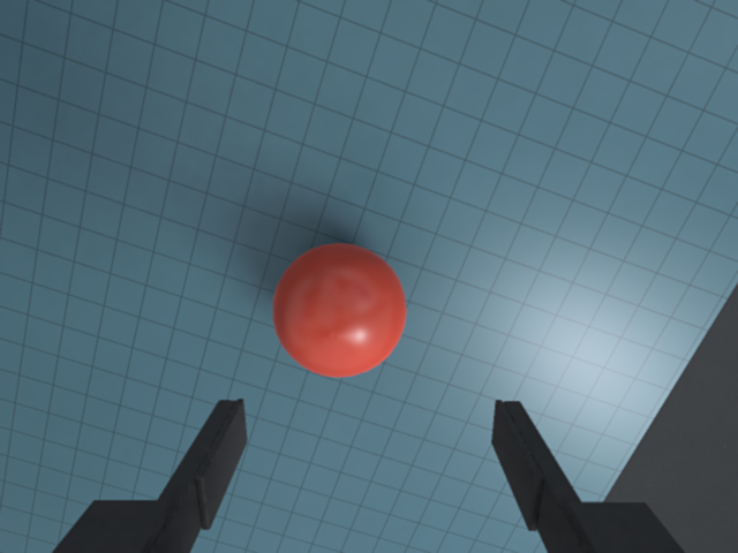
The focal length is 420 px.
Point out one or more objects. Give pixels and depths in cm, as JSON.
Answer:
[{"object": "ball", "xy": [339, 310], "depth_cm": 15.2}]

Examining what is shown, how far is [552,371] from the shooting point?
0.714ft

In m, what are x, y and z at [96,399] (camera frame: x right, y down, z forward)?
(-0.147, 0.066, 0.225)

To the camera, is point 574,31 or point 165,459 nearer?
point 574,31

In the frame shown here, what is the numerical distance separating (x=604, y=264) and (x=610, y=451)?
10.7 centimetres

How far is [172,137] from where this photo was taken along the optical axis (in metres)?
0.19

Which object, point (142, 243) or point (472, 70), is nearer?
point (472, 70)

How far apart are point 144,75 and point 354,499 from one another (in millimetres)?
241

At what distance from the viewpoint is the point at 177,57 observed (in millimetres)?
181

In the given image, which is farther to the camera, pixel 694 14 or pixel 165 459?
pixel 165 459

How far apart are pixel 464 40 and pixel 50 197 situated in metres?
0.20

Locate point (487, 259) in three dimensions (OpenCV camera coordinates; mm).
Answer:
(57, -8, 202)

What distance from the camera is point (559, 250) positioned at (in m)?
0.20

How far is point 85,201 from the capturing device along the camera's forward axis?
197 millimetres

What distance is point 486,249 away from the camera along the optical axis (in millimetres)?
201

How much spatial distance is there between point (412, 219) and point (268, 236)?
0.07 m

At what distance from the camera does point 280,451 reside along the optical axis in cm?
23.3

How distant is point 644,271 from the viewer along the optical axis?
20.3 centimetres
